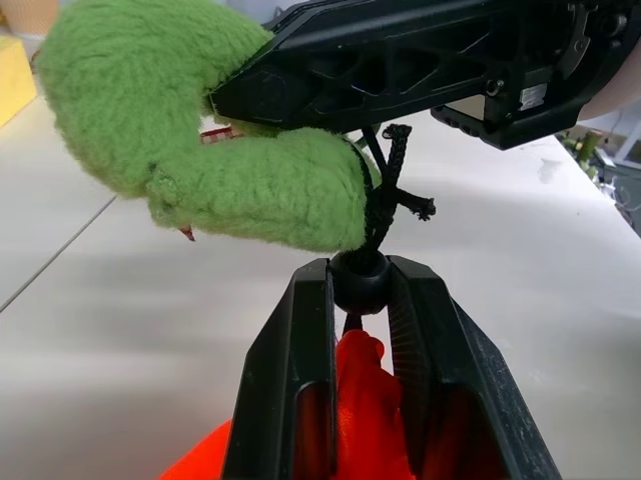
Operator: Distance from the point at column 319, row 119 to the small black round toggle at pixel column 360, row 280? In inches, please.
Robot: 1.5
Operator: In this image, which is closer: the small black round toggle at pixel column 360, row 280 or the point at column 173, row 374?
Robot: small black round toggle at pixel column 360, row 280
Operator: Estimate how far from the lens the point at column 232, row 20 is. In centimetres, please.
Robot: 8.2
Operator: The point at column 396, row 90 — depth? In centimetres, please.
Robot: 8.9
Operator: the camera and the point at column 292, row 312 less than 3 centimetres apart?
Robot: nope
